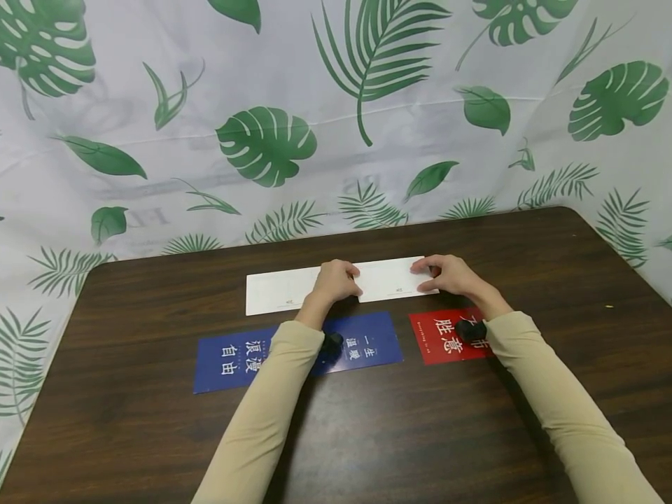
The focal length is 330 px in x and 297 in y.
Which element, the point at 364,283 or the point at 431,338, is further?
the point at 364,283

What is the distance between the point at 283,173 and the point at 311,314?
0.868ft

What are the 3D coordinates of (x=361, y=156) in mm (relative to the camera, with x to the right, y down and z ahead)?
(44, -183, 578)

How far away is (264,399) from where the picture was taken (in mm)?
370

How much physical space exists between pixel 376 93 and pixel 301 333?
395 millimetres

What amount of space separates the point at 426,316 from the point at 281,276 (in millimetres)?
267

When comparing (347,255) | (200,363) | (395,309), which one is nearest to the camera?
(200,363)

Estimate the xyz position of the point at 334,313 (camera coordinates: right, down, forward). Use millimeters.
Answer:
(-2, 116, 570)

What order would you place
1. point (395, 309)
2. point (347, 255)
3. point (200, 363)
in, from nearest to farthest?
point (200, 363) → point (395, 309) → point (347, 255)

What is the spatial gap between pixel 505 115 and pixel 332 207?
1.112ft

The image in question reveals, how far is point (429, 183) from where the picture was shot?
0.646 metres

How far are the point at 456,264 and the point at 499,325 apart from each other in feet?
0.419

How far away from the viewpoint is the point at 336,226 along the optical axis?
69.6cm

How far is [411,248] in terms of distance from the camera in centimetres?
67.5

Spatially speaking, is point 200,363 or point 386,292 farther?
point 386,292

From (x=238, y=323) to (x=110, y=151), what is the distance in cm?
34.7

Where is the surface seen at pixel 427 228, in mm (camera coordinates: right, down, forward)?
(199, -57, 725)

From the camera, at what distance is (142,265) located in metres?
0.652

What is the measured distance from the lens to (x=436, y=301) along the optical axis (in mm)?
589

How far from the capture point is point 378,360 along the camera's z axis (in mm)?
513

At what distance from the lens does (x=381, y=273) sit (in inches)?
24.47

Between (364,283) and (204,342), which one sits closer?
(204,342)

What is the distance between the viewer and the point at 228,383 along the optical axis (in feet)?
1.612
